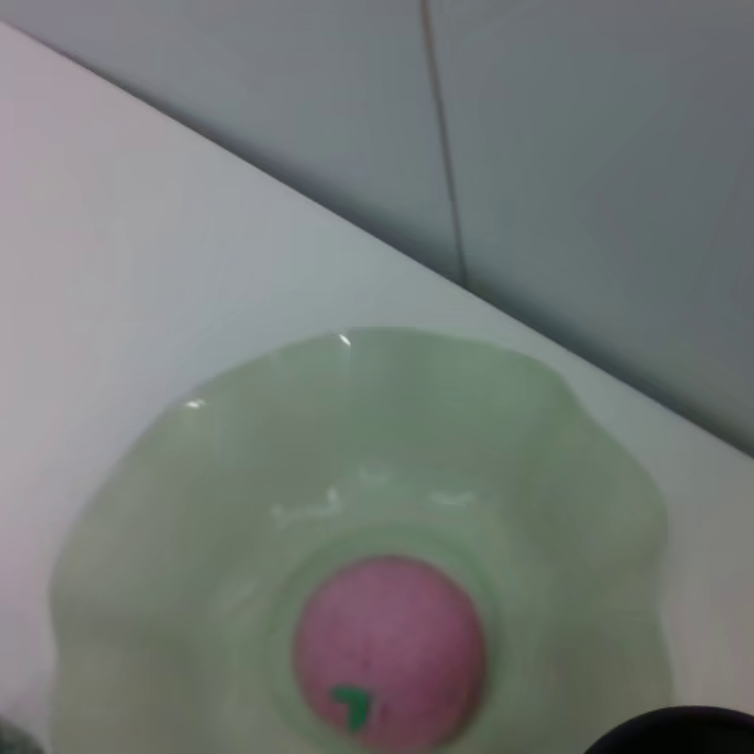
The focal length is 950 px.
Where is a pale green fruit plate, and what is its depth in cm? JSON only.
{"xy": [446, 451], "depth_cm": 39.3}
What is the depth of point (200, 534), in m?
0.372
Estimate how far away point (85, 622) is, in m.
0.327
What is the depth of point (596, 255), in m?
0.395
